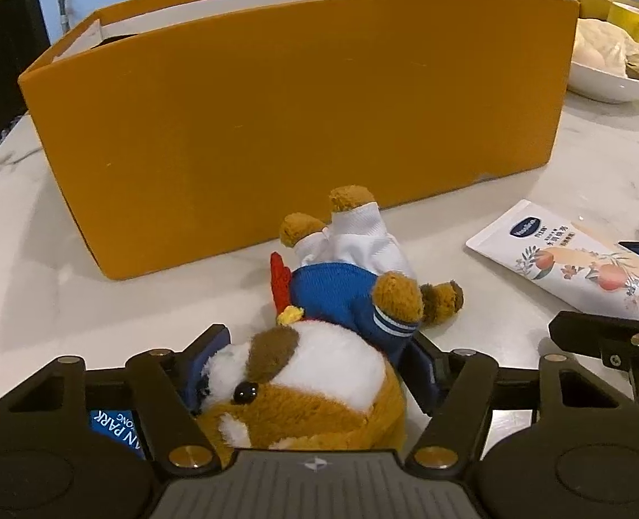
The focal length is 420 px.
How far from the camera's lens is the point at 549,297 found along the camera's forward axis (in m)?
0.16

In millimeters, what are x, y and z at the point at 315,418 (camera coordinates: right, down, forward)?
(-1, 36, 90)

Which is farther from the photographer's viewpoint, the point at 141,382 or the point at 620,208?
the point at 620,208

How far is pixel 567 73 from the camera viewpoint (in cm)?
19.0

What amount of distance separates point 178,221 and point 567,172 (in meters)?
0.23

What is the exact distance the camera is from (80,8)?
3.942ft

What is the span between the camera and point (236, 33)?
129 millimetres

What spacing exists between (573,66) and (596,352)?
0.28 metres

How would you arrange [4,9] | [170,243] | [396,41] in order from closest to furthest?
[396,41] < [170,243] < [4,9]

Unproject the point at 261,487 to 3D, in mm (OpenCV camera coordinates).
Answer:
(-9, 34, 55)

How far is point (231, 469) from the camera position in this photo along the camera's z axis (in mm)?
59

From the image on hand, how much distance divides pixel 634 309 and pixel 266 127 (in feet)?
0.54

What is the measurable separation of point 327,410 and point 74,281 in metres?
0.17

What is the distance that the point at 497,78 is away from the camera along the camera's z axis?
0.585ft

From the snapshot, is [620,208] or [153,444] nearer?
[153,444]

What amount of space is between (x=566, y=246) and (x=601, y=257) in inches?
0.78

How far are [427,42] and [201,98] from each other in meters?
0.10

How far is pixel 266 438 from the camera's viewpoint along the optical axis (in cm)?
9.1

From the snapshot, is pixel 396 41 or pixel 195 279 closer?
pixel 396 41

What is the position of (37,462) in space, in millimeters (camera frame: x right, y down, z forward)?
(-46, 34, 51)

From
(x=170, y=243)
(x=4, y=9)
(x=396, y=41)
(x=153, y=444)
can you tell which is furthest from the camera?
(x=4, y=9)

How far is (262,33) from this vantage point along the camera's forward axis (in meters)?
0.13

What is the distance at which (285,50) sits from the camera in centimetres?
14.0
